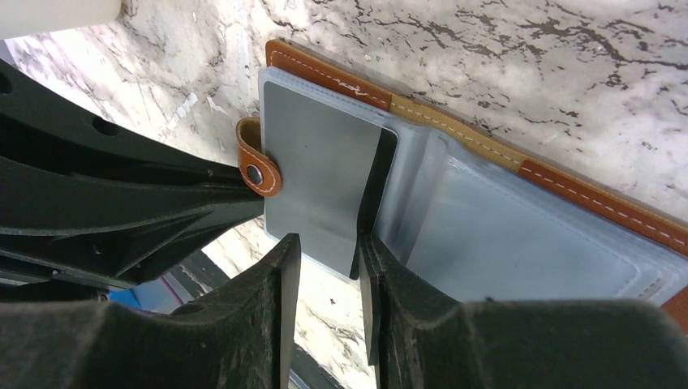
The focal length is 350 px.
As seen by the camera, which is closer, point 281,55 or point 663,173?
point 663,173

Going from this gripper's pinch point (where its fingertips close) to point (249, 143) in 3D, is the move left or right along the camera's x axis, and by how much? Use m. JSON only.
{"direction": "left", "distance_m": 0.036}

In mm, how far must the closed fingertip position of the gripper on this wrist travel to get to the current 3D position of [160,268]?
88

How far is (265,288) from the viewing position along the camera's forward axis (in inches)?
3.42

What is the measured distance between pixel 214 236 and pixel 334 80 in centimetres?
10.4

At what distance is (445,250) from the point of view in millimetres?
118

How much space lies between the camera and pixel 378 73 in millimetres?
116

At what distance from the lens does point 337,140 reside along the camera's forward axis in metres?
0.125

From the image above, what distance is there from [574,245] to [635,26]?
0.172 feet

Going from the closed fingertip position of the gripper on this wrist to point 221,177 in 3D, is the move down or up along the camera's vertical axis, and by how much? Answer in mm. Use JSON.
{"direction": "up", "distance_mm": 27}

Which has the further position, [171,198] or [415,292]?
[171,198]

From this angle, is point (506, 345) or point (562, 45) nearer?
point (506, 345)

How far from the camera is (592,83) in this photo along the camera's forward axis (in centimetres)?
8.0

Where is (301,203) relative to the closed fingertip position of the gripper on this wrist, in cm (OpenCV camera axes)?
(-1.3, -1.5, 0.4)

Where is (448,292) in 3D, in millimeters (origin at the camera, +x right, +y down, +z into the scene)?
(36, 34, 126)

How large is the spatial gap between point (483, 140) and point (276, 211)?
10.1 cm

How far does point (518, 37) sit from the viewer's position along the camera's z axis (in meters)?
0.086

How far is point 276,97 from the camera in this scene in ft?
0.425

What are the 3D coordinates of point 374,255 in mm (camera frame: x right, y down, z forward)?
(9, 19, 114)

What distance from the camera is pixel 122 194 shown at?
12.3 cm

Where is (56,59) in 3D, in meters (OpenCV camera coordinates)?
(-0.295, -0.140, 0.353)

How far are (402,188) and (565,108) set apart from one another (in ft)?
0.176

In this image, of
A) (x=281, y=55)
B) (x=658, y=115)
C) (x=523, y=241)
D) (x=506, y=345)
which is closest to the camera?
(x=506, y=345)

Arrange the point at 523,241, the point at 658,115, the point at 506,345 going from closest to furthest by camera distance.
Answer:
the point at 506,345 → the point at 658,115 → the point at 523,241

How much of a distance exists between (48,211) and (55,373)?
9.8 centimetres

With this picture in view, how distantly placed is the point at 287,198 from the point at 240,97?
0.194ft

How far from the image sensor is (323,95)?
0.392ft
